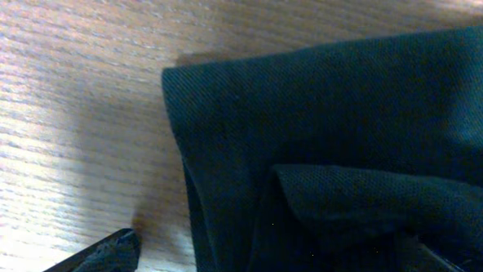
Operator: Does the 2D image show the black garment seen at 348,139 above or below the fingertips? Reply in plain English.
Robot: In the 2D image, the black garment seen at 348,139 is above the fingertips.
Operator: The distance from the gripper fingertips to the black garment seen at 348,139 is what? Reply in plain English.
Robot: About 48 mm.
